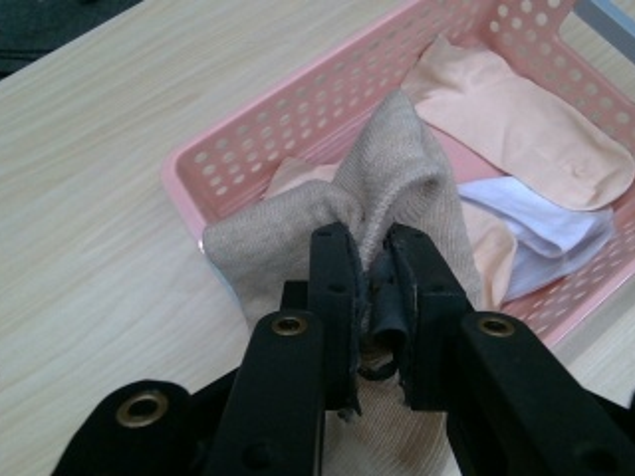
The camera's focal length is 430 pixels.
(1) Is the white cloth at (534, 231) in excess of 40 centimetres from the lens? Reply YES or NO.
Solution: NO
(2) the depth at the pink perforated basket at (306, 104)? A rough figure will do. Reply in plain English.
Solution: Around 29 centimetres.
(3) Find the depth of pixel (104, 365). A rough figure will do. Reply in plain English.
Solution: Close to 30 centimetres.
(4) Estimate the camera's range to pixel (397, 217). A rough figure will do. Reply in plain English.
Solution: Approximately 12 centimetres.
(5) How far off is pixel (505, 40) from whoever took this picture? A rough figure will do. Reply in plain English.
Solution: Roughly 34 centimetres.
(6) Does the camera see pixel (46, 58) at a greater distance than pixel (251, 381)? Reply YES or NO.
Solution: YES
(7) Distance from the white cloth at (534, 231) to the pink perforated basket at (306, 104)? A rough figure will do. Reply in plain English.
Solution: About 17 centimetres, straight-line.
